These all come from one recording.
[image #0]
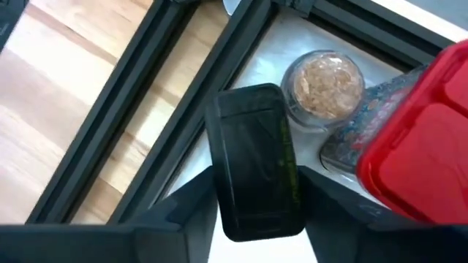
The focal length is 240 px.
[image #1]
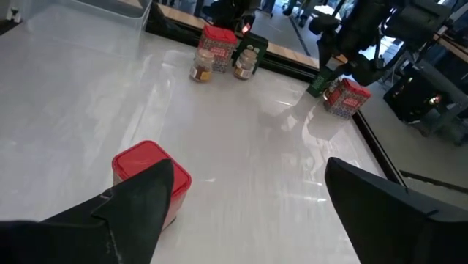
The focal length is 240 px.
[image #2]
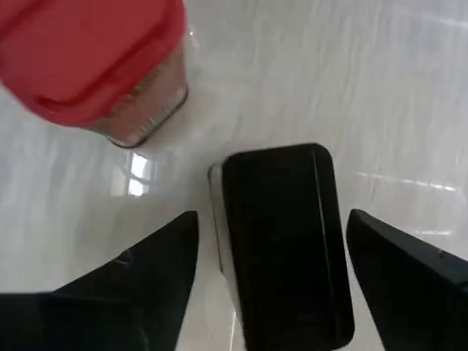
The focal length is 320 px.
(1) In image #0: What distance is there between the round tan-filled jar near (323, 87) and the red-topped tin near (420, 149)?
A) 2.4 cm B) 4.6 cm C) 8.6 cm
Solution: B
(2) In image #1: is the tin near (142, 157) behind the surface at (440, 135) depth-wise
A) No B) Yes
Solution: A
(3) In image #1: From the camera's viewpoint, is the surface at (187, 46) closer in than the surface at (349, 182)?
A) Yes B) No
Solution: B
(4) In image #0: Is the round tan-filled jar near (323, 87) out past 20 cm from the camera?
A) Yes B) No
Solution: B
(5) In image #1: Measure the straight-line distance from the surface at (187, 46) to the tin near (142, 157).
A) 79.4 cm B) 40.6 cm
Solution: B
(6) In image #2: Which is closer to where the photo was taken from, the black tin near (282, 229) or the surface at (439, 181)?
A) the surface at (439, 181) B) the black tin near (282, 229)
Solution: B
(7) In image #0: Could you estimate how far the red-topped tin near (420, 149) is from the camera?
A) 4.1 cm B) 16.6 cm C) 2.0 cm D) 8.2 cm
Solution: D
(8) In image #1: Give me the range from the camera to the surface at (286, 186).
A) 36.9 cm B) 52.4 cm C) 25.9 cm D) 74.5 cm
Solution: A
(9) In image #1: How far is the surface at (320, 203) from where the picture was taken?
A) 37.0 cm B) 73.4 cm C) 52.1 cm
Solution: A
